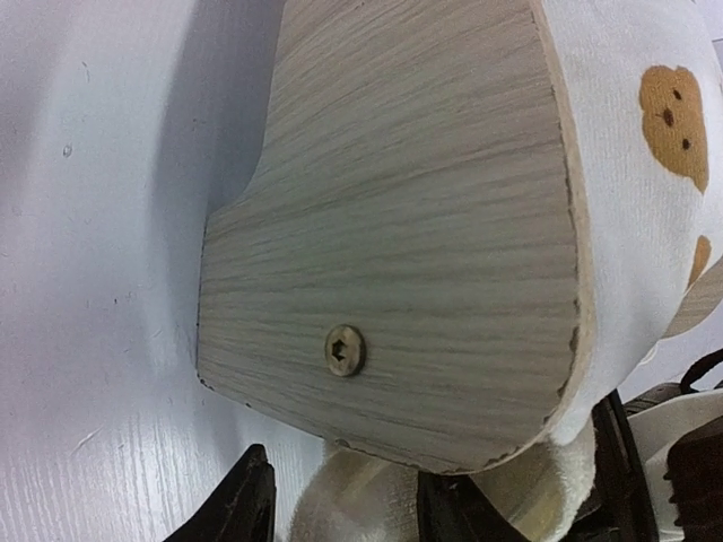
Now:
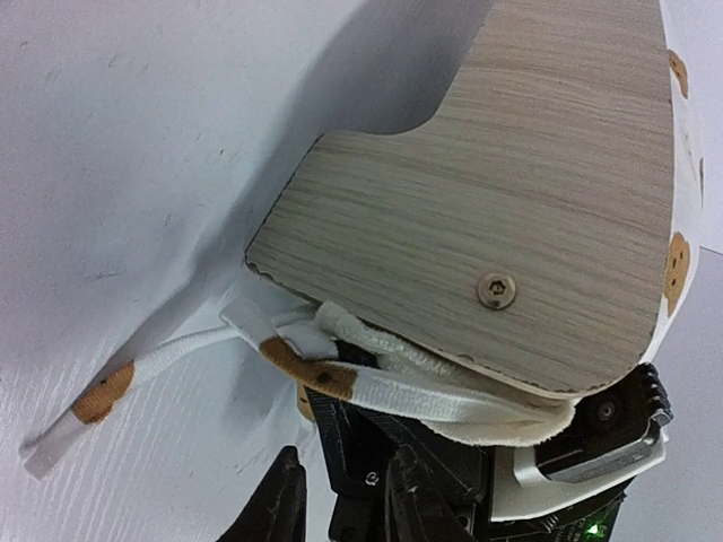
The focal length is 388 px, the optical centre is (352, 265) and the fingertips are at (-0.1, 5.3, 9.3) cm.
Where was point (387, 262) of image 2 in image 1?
[264, 347]
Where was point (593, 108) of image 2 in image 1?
[399, 7]
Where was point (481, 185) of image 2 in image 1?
[310, 211]
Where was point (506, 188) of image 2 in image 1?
[330, 199]
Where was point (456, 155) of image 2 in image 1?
[285, 185]
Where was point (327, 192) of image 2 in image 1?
[219, 287]
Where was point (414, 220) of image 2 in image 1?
[270, 290]
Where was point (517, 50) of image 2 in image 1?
[312, 5]
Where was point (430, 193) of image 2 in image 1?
[275, 249]
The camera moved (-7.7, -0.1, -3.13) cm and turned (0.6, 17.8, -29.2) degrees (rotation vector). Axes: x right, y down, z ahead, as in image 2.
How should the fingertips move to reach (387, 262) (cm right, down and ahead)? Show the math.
Match in image 1: (264, 347)
Lens distortion: small
With the camera's turn undone = (264, 347) rotated by (-0.6, -17.8, 29.2) degrees = (91, 269)
Disparity in x = 91 - 387 = -296 px
Pixels from centre = 91 - 352 = -261 px
Depth = (focal length · move right - pixels from centre · move ahead) / disparity = (388 · (-7.7) - (-261) · (-3.13)) / (-296) = (-2987.6 - 816.93) / (-296) = -3804.53 / (-296) = 12.9 cm
Right of the camera = (x - centre x) · depth / focal length = (387 - 352) · 12.9 / 388 = 1.2 cm
Down from the camera = (y - centre y) · depth / focal length = (262 - 265) · 12.9 / 388 = -0.1 cm
From the fingertips = (right, down, depth) - fingertips = (1.2, -0.1, 12.9) - (-0.1, 5.3, 9.3) = (1.3, -5.4, 3.6) cm
Between the fingers? no
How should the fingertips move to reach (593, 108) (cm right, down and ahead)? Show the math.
Match in image 1: (399, 7)
Lens distortion: too large to triangulate
Depth by eye ≈ 13.1 cm
Right of the camera ≈ 10.1 cm
Down from the camera ≈ -6.5 cm
From the fingertips = (right, down, depth) - fingertips = (10.1, -6.5, 13.1) - (-0.1, 5.3, 9.3) = (10.2, -11.8, 3.8) cm
Between the fingers? no
